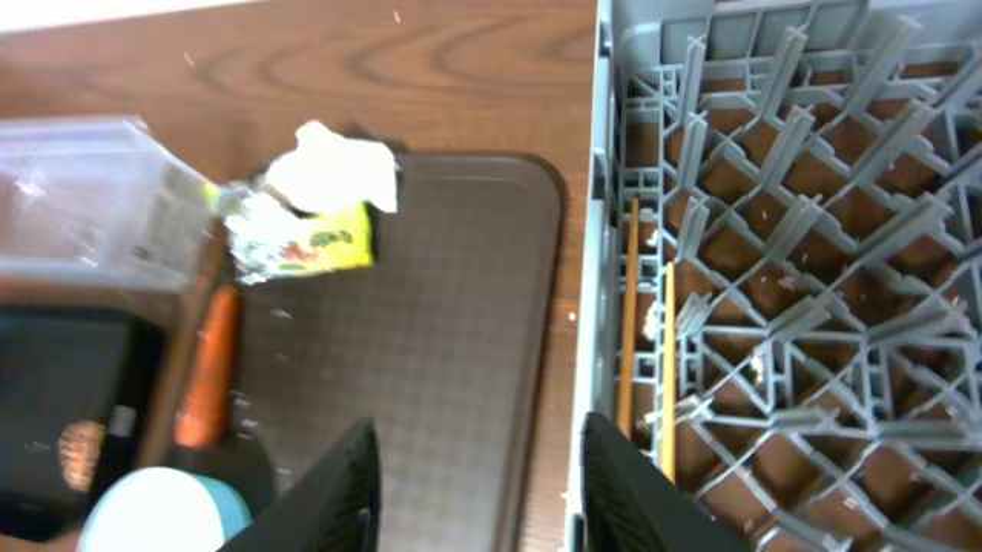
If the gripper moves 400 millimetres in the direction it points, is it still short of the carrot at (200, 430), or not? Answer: no
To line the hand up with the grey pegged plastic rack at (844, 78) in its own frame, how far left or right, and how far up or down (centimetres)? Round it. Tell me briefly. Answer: It's 25 centimetres to the right and 5 centimetres up.
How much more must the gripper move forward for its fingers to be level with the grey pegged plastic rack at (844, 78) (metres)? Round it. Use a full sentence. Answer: Counting only the direction the gripper points, the grey pegged plastic rack at (844, 78) is ahead of the jaw tips by 0.30 metres.
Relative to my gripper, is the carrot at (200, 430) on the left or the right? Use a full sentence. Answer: To bring the tool in line with the carrot at (200, 430), nudge it left.
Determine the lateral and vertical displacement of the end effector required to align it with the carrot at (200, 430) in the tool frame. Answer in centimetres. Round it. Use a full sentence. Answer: The gripper should go 22 centimetres to the left and 20 centimetres down.
